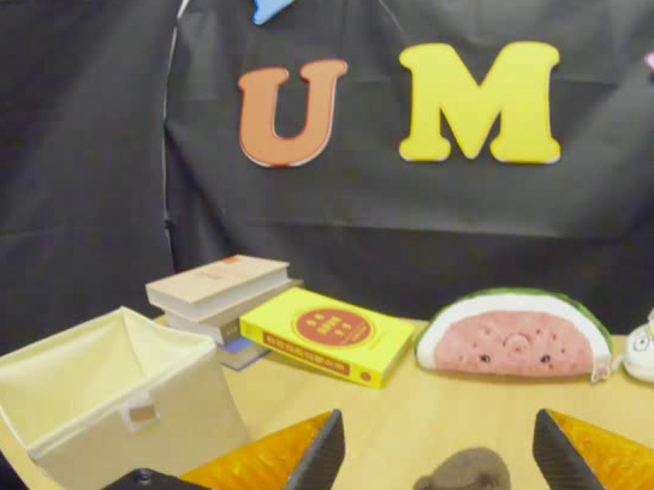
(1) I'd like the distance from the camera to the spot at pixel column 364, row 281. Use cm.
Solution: approx. 94.4 cm
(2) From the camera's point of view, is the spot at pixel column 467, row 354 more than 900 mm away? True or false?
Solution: false
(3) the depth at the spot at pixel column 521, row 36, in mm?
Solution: approx. 647 mm
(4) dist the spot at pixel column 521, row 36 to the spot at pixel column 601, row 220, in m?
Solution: approx. 0.504 m
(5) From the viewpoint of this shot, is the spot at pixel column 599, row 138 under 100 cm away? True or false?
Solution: true
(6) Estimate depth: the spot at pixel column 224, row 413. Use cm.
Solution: approx. 41.8 cm
